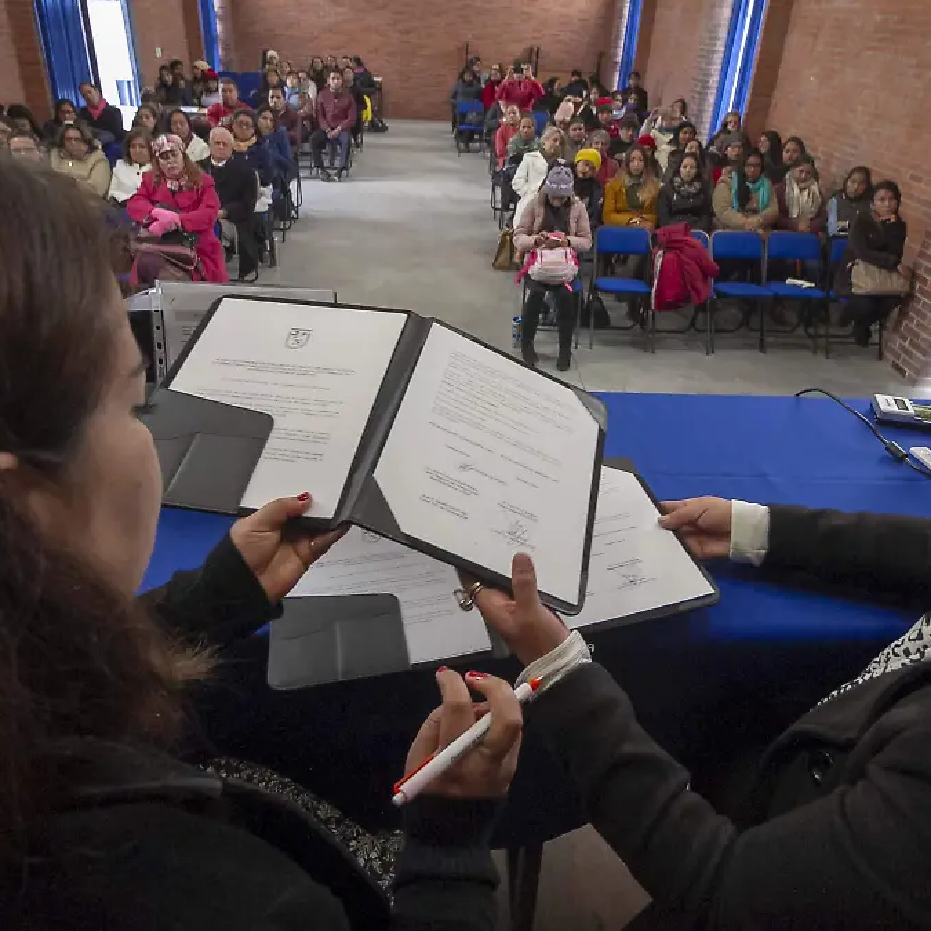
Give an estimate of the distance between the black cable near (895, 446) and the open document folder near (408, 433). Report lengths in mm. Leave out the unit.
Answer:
917
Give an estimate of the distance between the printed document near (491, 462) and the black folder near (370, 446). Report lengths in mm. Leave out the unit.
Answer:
115
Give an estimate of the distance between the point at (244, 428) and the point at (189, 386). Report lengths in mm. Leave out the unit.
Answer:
74
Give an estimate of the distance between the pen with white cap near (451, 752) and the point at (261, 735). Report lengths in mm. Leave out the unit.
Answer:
379
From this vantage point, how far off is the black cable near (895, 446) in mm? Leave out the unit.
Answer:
1439
